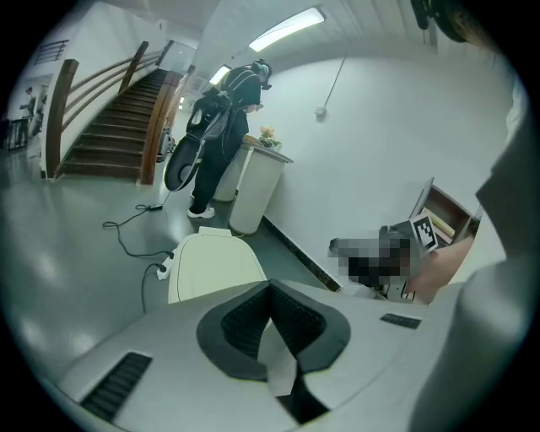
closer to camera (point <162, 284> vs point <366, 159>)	point <162, 284>
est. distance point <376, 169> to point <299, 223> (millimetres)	812
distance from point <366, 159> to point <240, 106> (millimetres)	1026
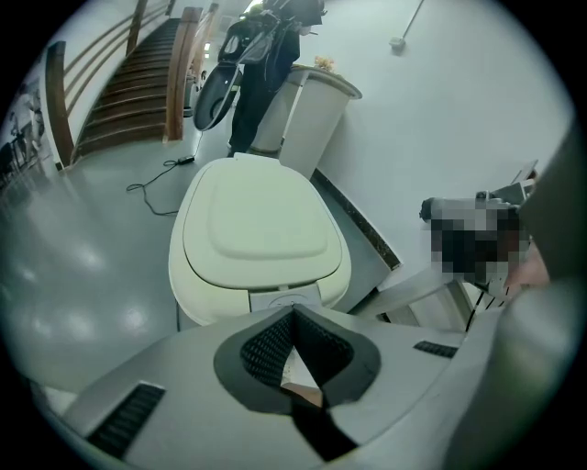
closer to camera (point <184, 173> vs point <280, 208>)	point <280, 208>
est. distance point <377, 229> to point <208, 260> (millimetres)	1105
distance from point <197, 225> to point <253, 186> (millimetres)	102
